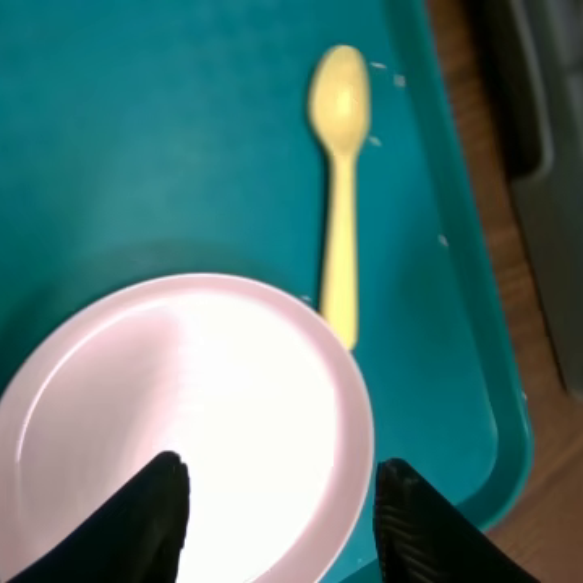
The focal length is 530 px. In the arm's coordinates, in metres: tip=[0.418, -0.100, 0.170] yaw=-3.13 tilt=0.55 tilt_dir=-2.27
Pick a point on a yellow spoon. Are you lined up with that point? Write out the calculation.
Yellow spoon: at (340, 110)
Spot straight below the gripper: (148, 345)
Gap right in the picture ≈ 0.095 m
Gap up in the picture ≈ 0.118 m
Picture right, in the arm's axes = (cos(yaw), sin(yaw)) = (cos(-3.13), sin(-3.13)) = (-1.000, -0.012)
Picture up, in the arm's axes = (-sin(yaw), cos(yaw)) = (0.012, -1.000)
Move = gap right × picture right + gap up × picture up = 0.095 × (-1.000, -0.012) + 0.118 × (0.012, -1.000) = (-0.094, -0.119) m
New position = tip + move = (0.418, -0.100) + (-0.094, -0.119) = (0.324, -0.219) m
Length of the move = √((-0.094)² + (-0.119)²) = 0.152 m
Lined up (within 0.02 m)? 0.152 ≥ 0.02, so no
